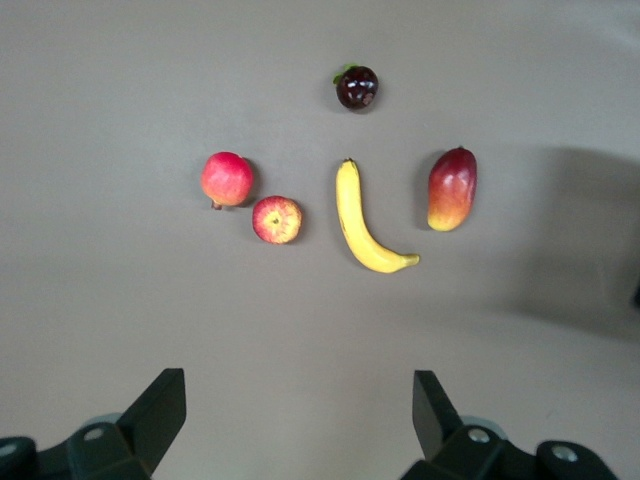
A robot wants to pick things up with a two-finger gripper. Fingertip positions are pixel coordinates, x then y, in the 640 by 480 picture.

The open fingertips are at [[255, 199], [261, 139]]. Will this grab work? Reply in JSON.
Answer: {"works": false, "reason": "slips"}

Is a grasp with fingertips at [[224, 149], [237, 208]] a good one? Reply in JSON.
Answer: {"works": true}

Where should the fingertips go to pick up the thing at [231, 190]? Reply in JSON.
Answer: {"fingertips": [[225, 210], [232, 150]]}

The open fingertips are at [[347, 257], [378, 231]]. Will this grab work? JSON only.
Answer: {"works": true}

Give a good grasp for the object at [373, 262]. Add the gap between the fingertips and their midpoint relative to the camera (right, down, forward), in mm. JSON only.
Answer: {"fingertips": [[339, 242], [371, 219]], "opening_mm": 61, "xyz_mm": [51, -21, 606]}

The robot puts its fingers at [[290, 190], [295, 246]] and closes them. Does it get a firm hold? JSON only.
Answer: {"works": true}

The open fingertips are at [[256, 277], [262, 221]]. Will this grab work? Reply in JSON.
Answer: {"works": false, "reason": "finger_hits_object"}

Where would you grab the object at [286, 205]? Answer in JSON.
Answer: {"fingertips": [[271, 190], [287, 247]]}

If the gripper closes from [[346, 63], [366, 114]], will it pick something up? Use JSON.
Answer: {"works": true}

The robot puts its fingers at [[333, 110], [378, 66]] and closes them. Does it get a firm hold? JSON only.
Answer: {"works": true}

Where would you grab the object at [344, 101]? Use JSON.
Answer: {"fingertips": [[327, 89], [383, 89]]}

